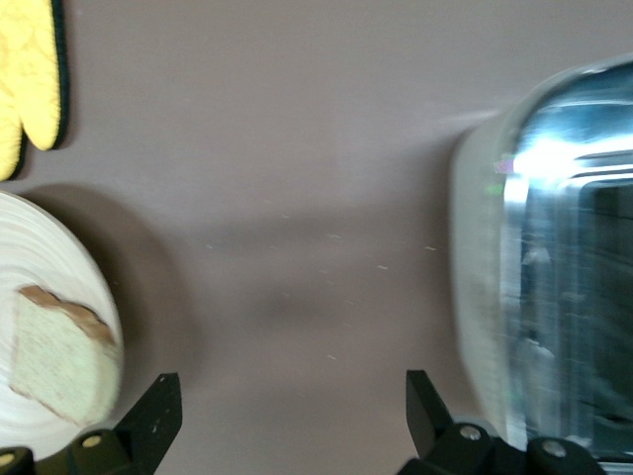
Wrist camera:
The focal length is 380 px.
1. From this vantage point, how far off is the plate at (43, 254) (mm)? Tell me briefly.
I'd say 409 mm.
2. Report the horizontal and vertical correction that brings the gripper in line with the plate. Use mm. Reply in plain English.
285 mm to the left and 14 mm up, then it's aligned.
3. How much more forward travel do the fingers need to be level with the bread (mm)? Tell me briefly.
234 mm in the pointing direction.
4. If I wanted my jaws lined up with the bread, how far would I slide sideways (mm)? Tell me briefly.
Close to 256 mm to the left.
